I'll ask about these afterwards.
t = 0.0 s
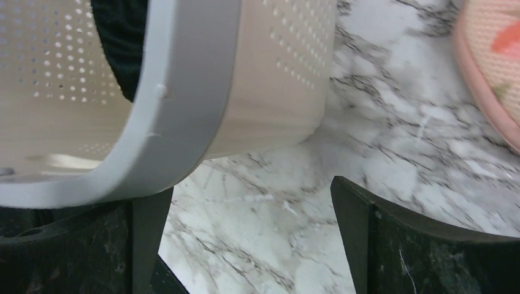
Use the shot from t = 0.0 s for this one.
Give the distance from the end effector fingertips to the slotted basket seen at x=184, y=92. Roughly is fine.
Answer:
9 cm
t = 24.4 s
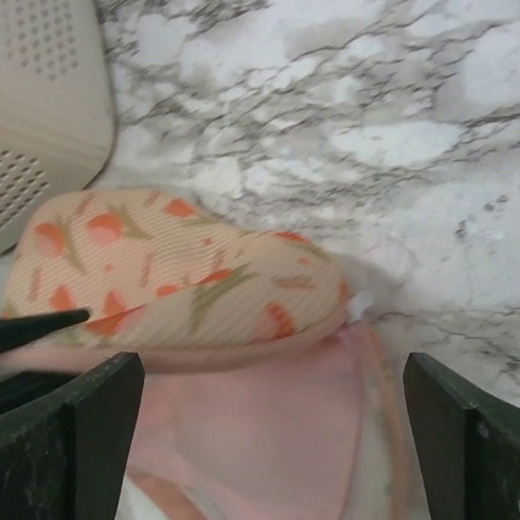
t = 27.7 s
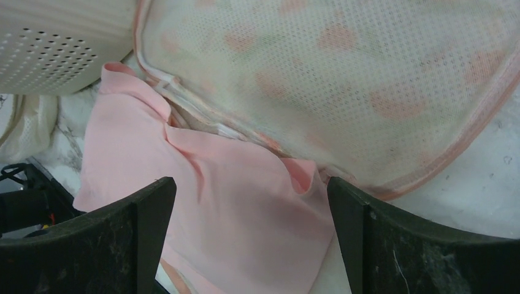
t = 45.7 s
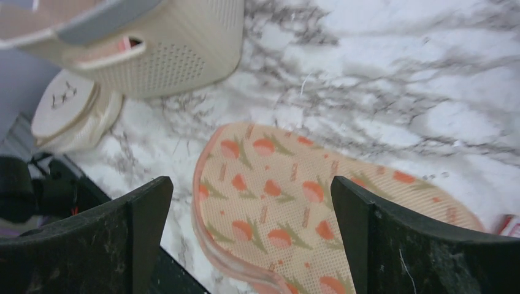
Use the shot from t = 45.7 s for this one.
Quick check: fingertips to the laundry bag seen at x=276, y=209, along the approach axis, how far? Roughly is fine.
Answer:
7 cm
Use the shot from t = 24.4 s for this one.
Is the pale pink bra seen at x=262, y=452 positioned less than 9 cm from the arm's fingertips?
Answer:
nope
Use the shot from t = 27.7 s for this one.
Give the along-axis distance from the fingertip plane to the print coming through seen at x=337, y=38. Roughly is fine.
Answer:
7 cm
